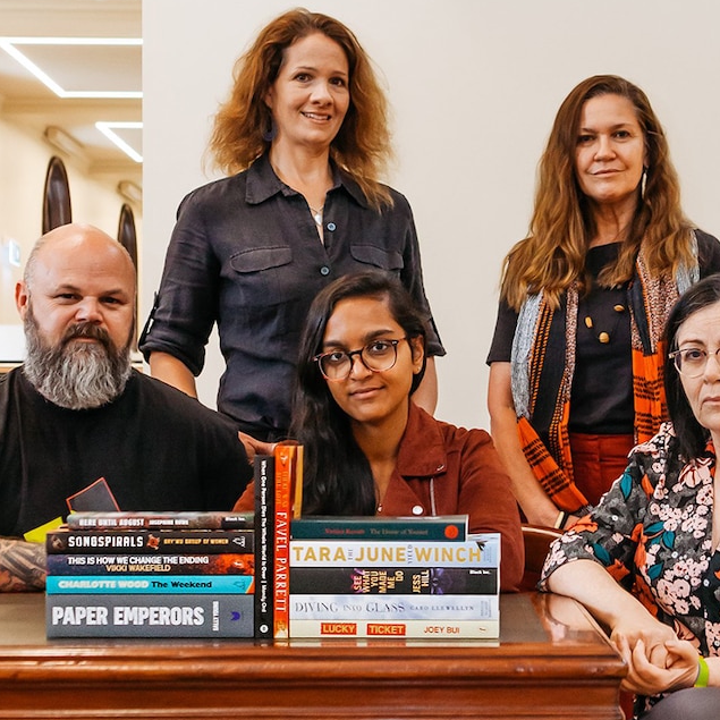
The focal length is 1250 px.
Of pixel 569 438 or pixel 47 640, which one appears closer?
pixel 47 640

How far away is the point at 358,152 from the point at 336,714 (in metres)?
1.60

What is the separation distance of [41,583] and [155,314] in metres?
0.93

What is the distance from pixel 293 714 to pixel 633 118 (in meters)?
1.65

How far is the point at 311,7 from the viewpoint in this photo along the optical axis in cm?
358

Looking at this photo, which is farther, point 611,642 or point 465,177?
point 465,177

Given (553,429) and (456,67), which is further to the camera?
(456,67)

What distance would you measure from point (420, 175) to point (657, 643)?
2088 mm

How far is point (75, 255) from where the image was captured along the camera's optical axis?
2.21 metres

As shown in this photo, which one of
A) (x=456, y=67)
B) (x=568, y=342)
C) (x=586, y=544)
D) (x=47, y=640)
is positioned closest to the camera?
(x=47, y=640)

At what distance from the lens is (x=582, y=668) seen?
4.49 ft

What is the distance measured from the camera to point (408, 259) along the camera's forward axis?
2764mm

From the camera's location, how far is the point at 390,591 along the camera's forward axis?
1.46 metres

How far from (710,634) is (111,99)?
9146 millimetres

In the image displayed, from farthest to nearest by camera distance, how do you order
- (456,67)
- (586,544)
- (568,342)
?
1. (456,67)
2. (568,342)
3. (586,544)

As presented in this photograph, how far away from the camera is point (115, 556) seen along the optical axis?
4.89 feet

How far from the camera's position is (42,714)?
4.53 feet

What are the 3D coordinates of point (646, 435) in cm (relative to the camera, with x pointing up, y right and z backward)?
(-15, 57, -245)

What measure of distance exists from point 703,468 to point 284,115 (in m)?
1.21

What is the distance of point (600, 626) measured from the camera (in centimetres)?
178

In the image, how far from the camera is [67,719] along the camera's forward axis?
4.52 ft

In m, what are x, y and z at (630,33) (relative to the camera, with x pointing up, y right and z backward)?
(0.94, 0.78, -3.57)

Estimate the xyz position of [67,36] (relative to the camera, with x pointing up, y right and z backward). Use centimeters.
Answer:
(212, -192, -819)
